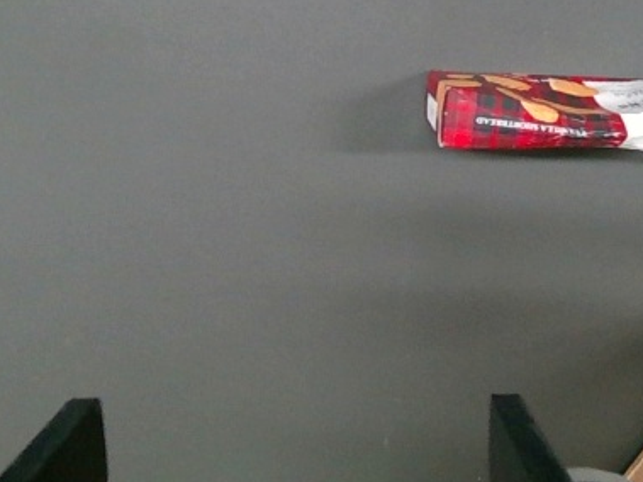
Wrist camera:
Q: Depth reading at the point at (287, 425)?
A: 62.9cm
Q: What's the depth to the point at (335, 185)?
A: 55.3cm
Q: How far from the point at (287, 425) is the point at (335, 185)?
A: 23.5cm
